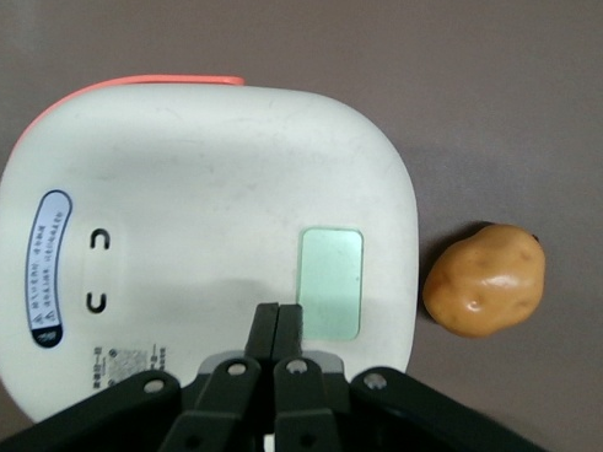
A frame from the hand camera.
Q1. Is the potato's width under 10 centimetres? Write 1 for yes and 0 for no.
A1. 1

